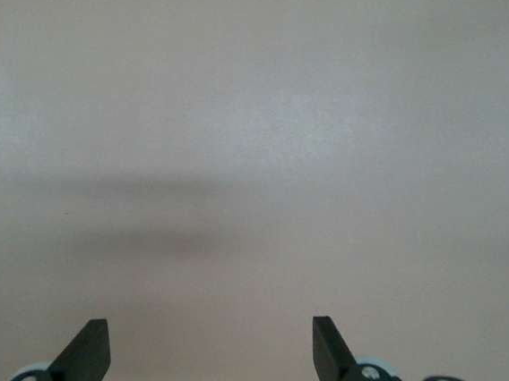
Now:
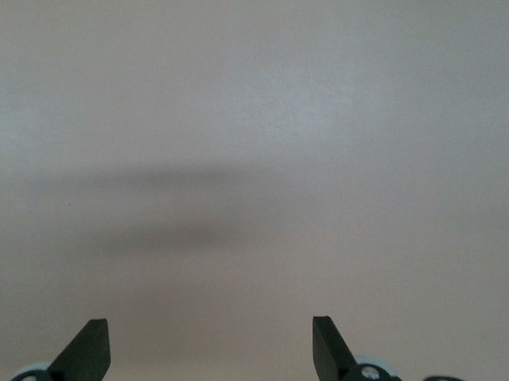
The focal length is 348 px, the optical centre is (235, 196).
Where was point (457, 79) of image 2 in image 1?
[454, 118]
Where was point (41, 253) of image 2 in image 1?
[33, 260]
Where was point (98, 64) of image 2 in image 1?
[109, 76]
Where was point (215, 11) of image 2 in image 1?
[229, 35]
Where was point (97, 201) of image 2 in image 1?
[95, 212]
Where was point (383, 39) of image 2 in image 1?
[387, 76]
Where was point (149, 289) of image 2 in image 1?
[141, 303]
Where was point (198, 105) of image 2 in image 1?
[205, 124]
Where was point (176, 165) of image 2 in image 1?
[178, 181]
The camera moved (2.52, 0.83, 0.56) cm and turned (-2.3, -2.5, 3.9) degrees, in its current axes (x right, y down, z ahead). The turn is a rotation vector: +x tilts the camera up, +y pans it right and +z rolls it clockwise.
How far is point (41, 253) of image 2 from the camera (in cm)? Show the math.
In image 1: (33, 260)
Lens distortion: small
Without the rotation = (33, 260) rotated by (2.3, 2.5, -3.9) degrees = (58, 257)
Disparity in x = 58 - 41 = 17 px
Pixels from centre = 58 - 235 = -177 px
Depth = (focal length · move right - pixels from centre · move ahead) / disparity = (348 · 2.52 - (-177) · 0.56) / 17 = (876.96 - (-99.12)) / 17 = 976.08 / 17 = 57.4 cm
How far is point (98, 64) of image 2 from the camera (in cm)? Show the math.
In image 1: (109, 76)
Lens distortion: small
Without the rotation = (109, 76) rotated by (2.3, 2.5, -3.9) degrees = (116, 71)
Disparity in x = 116 - 98 = 18 px
Pixels from centre = 116 - 235 = -119 px
Depth = (focal length · move right - pixels from centre · move ahead) / disparity = (348 · 2.52 - (-119) · 0.56) / 18 = (876.96 - (-66.64)) / 18 = 943.6 / 18 = 52.4 cm
